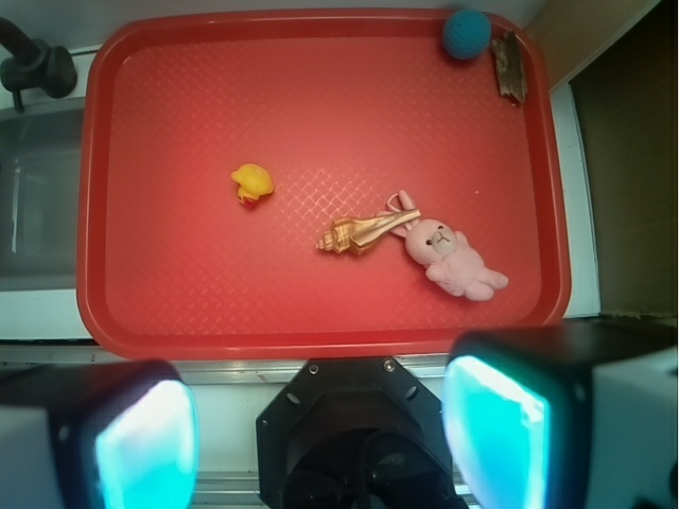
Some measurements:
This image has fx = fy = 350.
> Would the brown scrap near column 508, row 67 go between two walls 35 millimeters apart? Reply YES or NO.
YES
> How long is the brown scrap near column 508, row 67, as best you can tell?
56 millimeters
